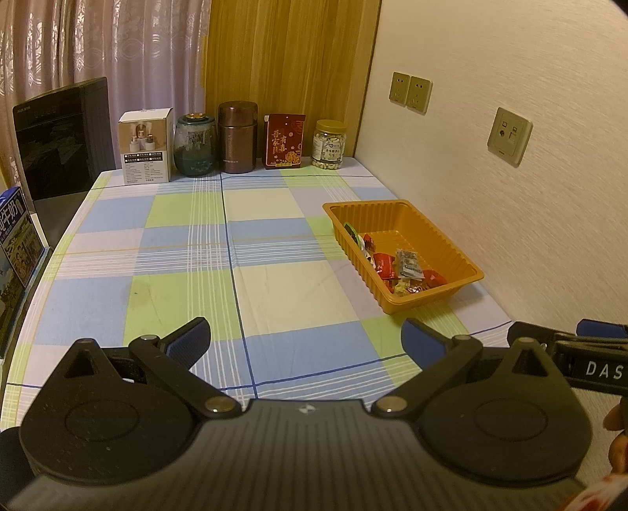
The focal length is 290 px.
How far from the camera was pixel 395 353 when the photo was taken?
384 mm

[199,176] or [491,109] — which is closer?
[491,109]

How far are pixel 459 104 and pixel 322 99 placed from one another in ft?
1.485

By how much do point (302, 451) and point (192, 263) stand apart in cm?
48.7

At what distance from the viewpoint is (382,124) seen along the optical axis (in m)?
0.805

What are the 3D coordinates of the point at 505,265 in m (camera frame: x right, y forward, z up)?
(0.379, 0.461, -0.032)

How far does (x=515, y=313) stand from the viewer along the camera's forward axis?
439mm

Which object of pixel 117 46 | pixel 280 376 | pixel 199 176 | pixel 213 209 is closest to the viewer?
pixel 280 376

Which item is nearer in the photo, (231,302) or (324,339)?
(324,339)

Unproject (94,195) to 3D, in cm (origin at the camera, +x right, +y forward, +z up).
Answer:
(-56.5, 62.7, 14.3)

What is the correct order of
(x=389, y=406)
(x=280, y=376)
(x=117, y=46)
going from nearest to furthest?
(x=389, y=406), (x=280, y=376), (x=117, y=46)

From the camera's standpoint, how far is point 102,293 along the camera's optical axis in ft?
1.307

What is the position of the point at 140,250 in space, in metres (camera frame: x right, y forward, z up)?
(-0.313, 0.496, -0.004)

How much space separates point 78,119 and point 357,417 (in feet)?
3.426

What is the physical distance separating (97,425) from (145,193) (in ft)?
2.423

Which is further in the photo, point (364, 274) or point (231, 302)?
point (364, 274)

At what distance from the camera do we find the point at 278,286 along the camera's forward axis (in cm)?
47.3

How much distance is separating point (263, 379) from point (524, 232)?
1.600 ft

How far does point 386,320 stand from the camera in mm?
435

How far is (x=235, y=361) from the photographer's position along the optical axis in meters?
0.354

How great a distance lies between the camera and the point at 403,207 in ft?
2.041

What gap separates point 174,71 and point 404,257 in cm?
149.0

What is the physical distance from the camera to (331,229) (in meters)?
0.621
